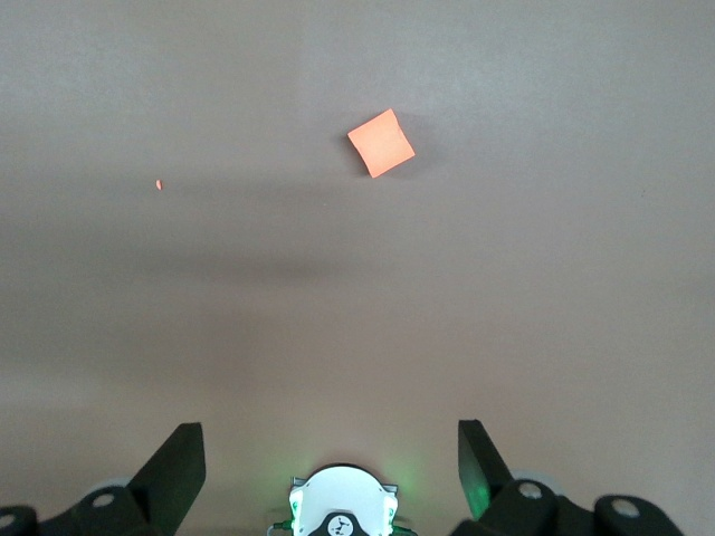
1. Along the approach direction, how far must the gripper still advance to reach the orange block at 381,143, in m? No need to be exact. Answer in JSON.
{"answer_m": 0.41}
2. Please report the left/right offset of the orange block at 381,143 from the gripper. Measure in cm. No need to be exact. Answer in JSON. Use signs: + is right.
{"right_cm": 4}
